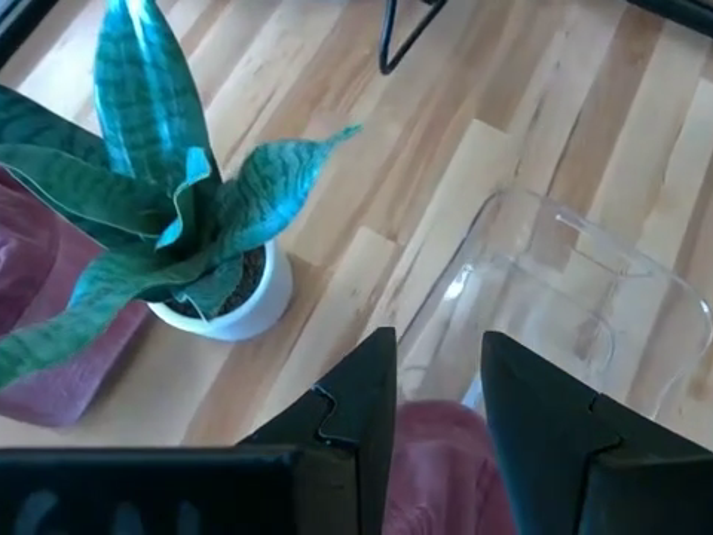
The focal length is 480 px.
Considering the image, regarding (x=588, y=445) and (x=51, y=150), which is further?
(x=51, y=150)

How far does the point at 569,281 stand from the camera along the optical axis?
1.321 ft

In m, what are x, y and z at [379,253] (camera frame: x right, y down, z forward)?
(0.021, -0.012, 0.416)

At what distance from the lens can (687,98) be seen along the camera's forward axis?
446 millimetres

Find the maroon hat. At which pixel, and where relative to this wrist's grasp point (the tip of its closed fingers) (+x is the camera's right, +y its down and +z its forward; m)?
[441, 455], offset (0.028, 0.088, 0.163)

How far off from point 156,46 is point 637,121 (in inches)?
16.60

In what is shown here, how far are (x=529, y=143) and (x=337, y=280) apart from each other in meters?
0.220

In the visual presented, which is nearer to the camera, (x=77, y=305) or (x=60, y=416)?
(x=77, y=305)

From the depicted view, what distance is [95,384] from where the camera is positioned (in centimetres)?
35.9

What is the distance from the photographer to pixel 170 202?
0.284 meters

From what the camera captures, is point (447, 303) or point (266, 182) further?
point (447, 303)

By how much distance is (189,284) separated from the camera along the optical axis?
0.254 metres

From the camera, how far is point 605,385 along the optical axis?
378 millimetres

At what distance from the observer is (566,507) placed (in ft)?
0.211

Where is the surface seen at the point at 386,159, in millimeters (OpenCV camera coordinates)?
(29, -98, 439)

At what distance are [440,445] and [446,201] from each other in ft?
0.730

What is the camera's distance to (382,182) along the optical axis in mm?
434

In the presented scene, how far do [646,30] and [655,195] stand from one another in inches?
7.31
